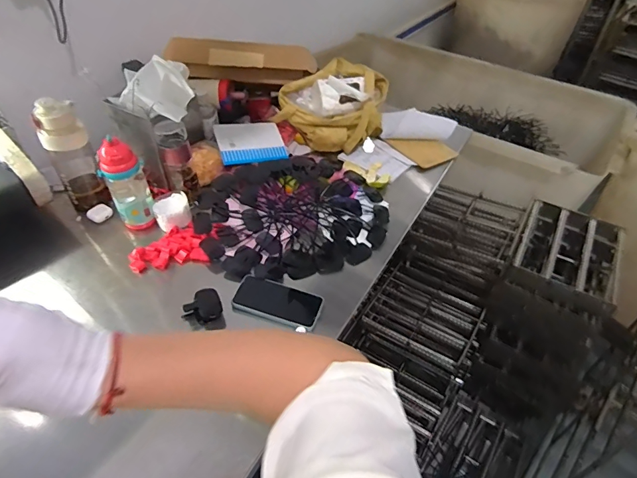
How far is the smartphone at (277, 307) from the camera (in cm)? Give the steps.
Opposite edges: (237, 290), (319, 316)
Real size across the line of sight ≈ 16.1 cm
Size in the image = √((319 - 237)² + (316 - 290)²) = 86 px
Focal length ≈ 420 px
Distance from the camera = focal length · real size / size in the image = 420 · 16.1 / 86 = 78.6 cm
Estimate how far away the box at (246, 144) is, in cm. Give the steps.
Opposite edges: (217, 146), (283, 139)
Real size across the line of sight ≈ 16.5 cm
Size in the image = √((283 - 217)² + (146 - 139)²) = 66 px
Distance from the camera = focal length · real size / size in the image = 420 · 16.5 / 66 = 105.0 cm
